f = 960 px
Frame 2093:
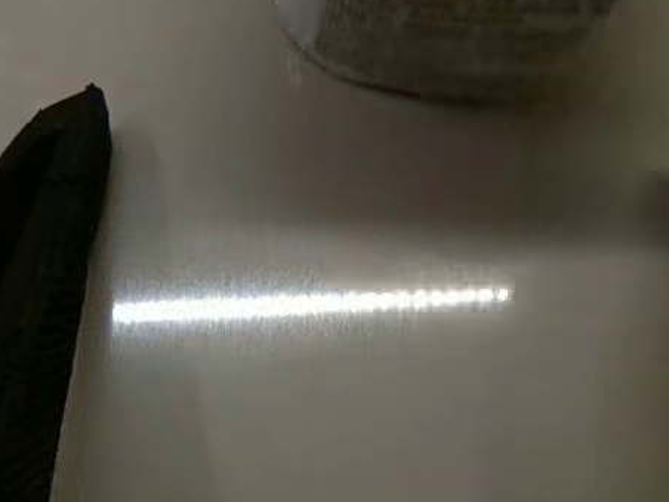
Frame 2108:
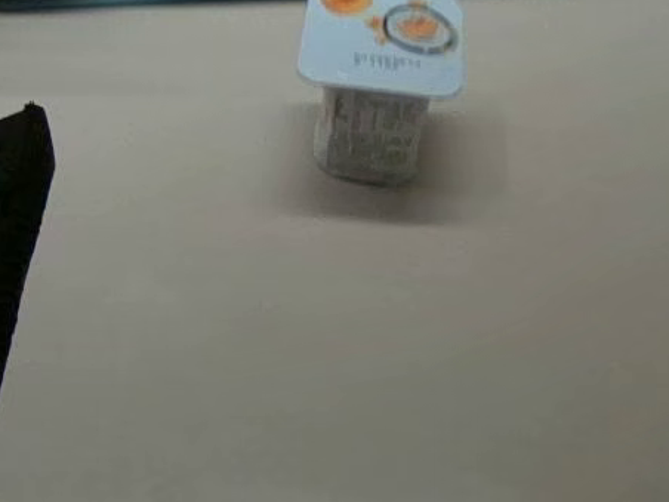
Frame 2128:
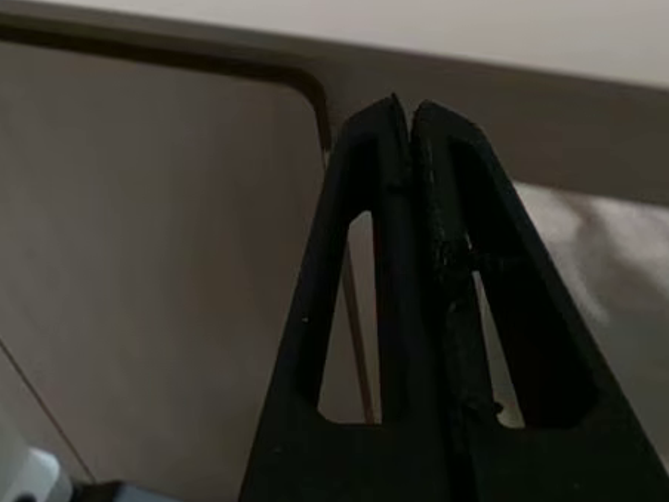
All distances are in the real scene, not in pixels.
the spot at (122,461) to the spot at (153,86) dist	69.6 cm
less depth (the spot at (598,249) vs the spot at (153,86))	the spot at (153,86)
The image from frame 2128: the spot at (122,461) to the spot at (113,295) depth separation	33.7 cm
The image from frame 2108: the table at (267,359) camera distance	35.3 cm
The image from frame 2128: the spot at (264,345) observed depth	82.6 cm
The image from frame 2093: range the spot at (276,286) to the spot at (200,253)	1.1 cm
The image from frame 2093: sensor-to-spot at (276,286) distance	12.6 cm
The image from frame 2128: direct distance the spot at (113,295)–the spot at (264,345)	14.0 cm
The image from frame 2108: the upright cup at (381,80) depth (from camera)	35.7 cm
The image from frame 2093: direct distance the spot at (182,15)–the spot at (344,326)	4.8 cm
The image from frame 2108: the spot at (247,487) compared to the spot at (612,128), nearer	the spot at (247,487)
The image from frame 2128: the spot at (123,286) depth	82.7 cm
